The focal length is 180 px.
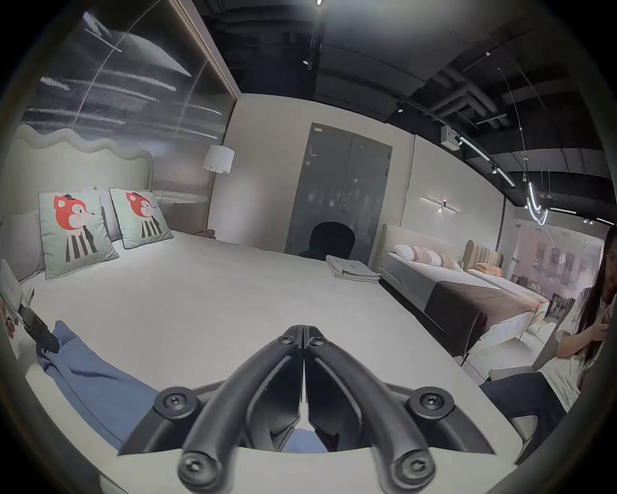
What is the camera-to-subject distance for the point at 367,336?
0.518 m

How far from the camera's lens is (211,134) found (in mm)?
2084

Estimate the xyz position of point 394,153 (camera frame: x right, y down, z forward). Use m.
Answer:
(1.509, -1.657, 2.711)

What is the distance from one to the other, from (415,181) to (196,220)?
12.114 ft

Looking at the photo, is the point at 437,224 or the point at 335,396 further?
the point at 437,224

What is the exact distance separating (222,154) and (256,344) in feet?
7.151

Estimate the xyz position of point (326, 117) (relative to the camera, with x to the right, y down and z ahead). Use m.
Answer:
(0.306, -2.157, 2.531)

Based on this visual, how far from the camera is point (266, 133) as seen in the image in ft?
8.312

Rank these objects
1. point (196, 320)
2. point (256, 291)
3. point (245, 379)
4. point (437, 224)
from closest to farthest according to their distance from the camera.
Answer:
point (245, 379) < point (196, 320) < point (256, 291) < point (437, 224)

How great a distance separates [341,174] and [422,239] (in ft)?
5.893

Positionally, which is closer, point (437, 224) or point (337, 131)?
point (337, 131)

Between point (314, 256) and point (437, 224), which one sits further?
point (437, 224)

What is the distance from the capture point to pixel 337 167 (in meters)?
2.729

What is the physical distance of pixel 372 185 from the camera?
110.92 inches

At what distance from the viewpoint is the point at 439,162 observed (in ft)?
9.019

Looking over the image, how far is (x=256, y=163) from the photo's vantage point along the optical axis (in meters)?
2.620

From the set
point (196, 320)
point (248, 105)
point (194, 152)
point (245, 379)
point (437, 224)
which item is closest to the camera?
point (245, 379)

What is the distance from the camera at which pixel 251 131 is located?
2505 millimetres

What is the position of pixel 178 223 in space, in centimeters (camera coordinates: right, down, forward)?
(-163.6, -30.6, 191.5)

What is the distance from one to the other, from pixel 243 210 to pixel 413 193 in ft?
9.701

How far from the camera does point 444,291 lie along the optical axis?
1.373 meters

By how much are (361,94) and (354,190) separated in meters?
1.572

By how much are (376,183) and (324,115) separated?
1.448m
